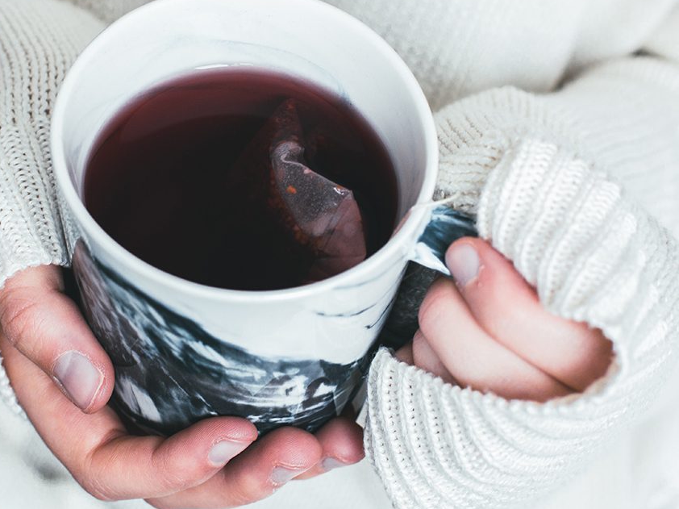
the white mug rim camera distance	23 centimetres.
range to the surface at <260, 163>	28 centimetres.
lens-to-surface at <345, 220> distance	27 centimetres.
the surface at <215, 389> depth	27 centimetres.
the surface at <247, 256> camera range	27 centimetres.
